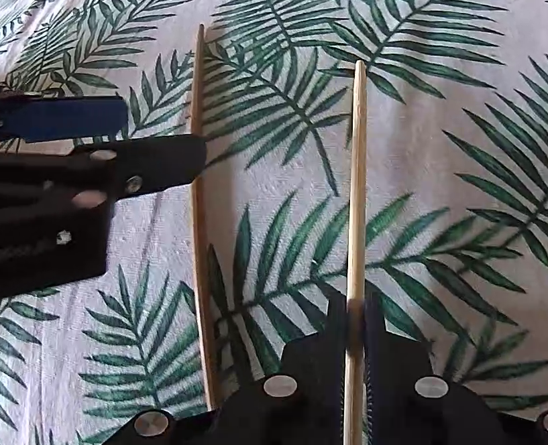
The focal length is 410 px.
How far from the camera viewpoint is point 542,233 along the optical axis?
0.422 ft

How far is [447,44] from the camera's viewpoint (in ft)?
0.58

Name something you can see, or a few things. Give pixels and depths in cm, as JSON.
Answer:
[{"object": "pale wooden chopstick", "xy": [354, 220], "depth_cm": 13.8}]

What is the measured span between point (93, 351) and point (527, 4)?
28.2cm

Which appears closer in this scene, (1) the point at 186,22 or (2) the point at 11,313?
(2) the point at 11,313

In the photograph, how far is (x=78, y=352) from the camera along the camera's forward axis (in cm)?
16.1

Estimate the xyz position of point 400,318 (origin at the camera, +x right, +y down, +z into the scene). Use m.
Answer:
(0.042, 0.033, 0.132)

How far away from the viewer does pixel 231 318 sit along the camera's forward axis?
0.489 feet

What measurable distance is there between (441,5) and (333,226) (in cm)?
14.3

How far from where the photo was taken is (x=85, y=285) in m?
0.17

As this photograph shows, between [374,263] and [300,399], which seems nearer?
[300,399]

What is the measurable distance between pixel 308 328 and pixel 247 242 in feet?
0.14

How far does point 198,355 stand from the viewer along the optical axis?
5.76 inches

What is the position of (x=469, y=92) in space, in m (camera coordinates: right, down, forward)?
(0.086, -0.058, 0.163)

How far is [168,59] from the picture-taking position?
8.83 inches

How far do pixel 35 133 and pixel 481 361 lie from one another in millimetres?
189

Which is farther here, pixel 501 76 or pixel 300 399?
pixel 501 76

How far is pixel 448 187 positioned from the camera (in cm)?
14.6
